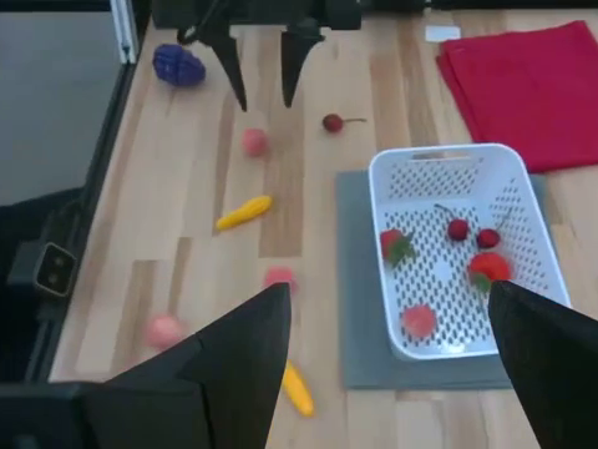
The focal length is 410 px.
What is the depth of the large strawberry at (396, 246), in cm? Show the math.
Actual span ≈ 3.4 cm
Edge pixels: (392, 229), (400, 261)
Apparent span = √((400 − 392)² + (261 − 229)²) = 33 px
Distance from the camera = focal length × actual span ÷ apparent span = 410 × 3.4 ÷ 33 = 42.2 cm
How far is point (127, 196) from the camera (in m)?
0.458
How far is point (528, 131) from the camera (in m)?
0.507
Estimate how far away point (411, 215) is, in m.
0.451
